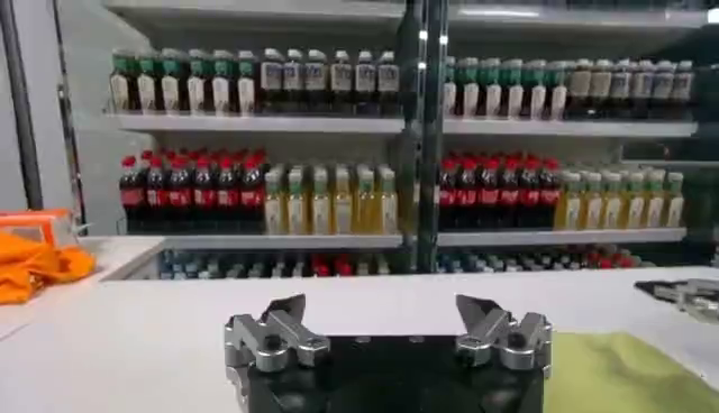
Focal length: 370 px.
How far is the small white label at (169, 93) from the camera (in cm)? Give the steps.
True size ≈ 10.4 cm
Endpoints: (169, 76), (171, 112)
Apparent size = √((171 − 169)² + (112 − 76)²) = 36 px
Distance = focal length × true size ÷ apparent size = 370 × 10.4 ÷ 36 = 106.9 cm
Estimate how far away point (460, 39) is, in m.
1.347
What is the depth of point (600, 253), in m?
1.389
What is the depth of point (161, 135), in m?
1.386
